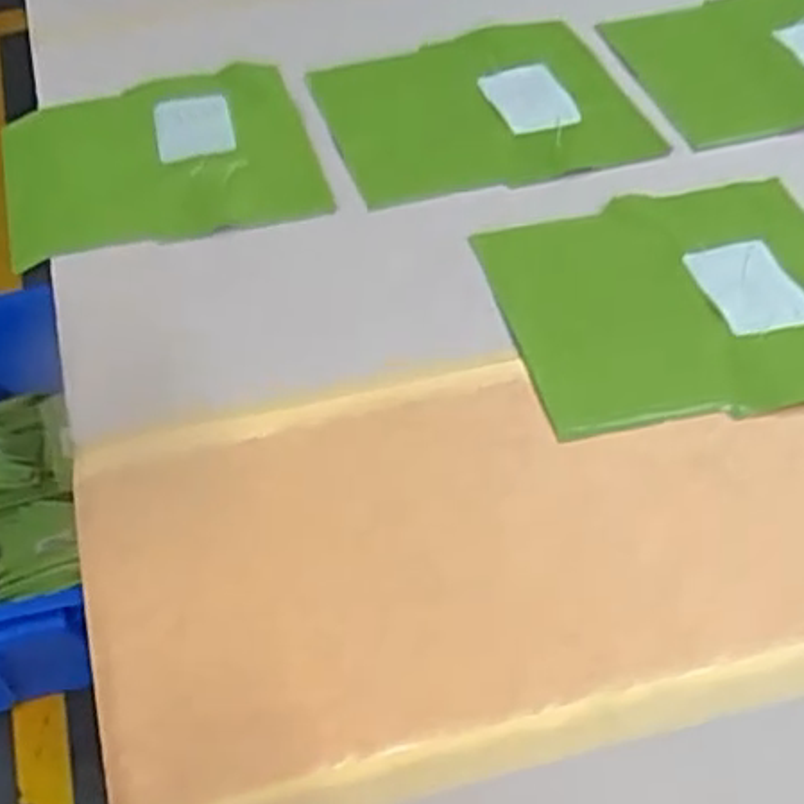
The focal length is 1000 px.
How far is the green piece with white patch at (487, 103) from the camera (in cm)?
56.2
